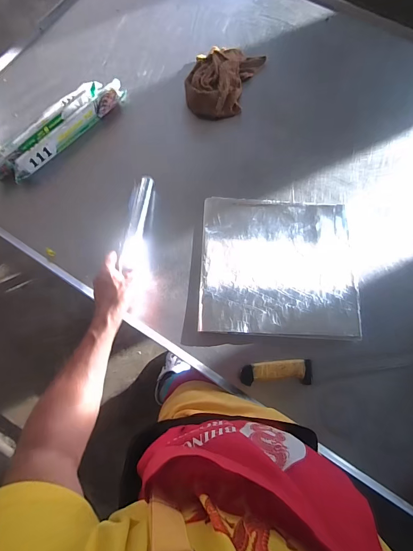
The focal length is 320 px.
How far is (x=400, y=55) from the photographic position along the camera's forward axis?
0.85m

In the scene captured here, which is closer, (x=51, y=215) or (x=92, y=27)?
(x=51, y=215)

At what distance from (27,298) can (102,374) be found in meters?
1.24

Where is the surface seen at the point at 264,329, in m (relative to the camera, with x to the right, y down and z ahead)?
(0.121, 0.111, 0.656)

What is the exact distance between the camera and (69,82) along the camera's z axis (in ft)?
2.82

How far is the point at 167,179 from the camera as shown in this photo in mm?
797

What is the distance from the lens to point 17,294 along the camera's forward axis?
1.52 metres

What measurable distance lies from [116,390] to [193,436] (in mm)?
1081

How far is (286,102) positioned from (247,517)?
0.88m

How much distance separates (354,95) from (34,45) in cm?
87.9

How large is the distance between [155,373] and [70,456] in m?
1.01

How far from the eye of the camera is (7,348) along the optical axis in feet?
4.78

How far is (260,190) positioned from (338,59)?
0.43 metres

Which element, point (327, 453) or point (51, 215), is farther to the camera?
point (51, 215)

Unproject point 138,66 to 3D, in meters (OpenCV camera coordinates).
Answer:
(-0.189, -0.577, 0.876)

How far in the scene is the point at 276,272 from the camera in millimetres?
696

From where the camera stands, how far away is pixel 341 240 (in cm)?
71.8

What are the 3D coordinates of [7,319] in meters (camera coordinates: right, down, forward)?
(-0.937, 0.206, 1.488)

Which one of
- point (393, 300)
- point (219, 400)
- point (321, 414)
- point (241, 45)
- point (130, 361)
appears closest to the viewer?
point (219, 400)

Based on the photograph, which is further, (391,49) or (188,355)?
(391,49)

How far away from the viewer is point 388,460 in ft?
2.04

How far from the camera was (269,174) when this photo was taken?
78.2cm

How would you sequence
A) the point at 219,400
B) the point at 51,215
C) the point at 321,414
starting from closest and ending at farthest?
the point at 219,400
the point at 321,414
the point at 51,215
